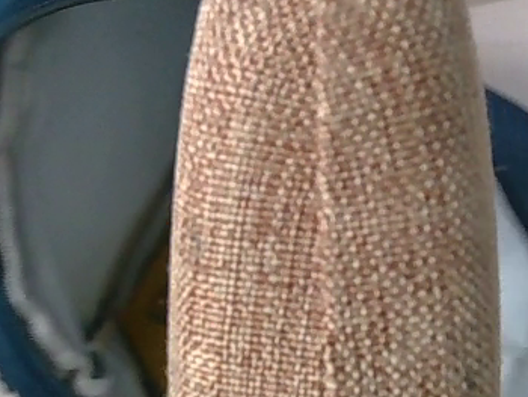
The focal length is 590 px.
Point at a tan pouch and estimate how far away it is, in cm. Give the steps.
Pixel: (328, 177)
Edge pixels: (171, 240), (495, 240)
Apparent size = 495 - 171 = 324 px
Actual size ~ 3.5 cm
Depth = focal length * actual size / apparent size = 590 * 3.5 / 324 = 6.4 cm
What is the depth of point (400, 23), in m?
0.06
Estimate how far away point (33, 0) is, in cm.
19.2
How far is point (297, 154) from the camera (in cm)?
6.1
